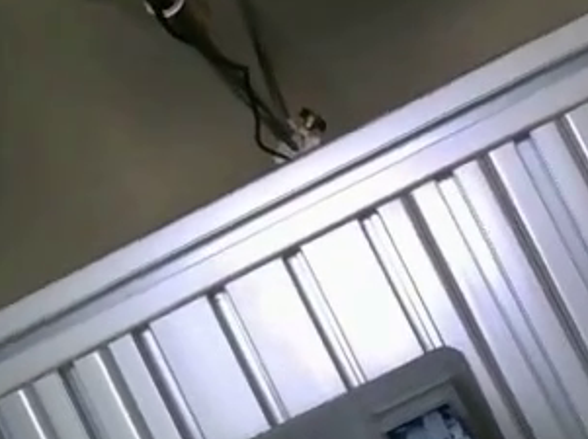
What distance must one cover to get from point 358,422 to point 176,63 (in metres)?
1.03

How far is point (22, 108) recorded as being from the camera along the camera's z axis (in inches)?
52.39

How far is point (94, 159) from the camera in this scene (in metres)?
1.30

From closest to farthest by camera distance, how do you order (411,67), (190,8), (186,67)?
1. (190,8)
2. (411,67)
3. (186,67)

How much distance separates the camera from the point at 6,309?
380 millimetres

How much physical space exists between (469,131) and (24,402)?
0.798ft

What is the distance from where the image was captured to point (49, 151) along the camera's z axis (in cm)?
131.2

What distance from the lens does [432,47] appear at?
121.0 centimetres

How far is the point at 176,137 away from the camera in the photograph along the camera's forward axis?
1.28 meters

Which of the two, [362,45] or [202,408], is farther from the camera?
[362,45]

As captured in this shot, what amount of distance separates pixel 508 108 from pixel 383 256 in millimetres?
90

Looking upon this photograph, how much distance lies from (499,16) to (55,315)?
996 millimetres

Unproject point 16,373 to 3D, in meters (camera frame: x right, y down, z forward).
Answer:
(-0.128, 0.073, 0.376)

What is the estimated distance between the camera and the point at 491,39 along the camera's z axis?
119.5 cm

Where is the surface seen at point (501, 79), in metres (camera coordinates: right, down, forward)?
(0.096, -0.065, 0.354)

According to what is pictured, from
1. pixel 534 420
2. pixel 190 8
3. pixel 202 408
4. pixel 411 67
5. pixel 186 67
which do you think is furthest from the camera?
pixel 186 67

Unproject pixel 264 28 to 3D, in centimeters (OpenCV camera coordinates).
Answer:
(-4.1, -30.0, 126.9)

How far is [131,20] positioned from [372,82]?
401 mm

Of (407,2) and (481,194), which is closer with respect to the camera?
(481,194)

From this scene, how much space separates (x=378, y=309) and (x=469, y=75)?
11.7cm

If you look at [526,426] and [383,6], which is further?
[383,6]

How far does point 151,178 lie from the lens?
1.28m

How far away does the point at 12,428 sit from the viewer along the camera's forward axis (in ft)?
1.23
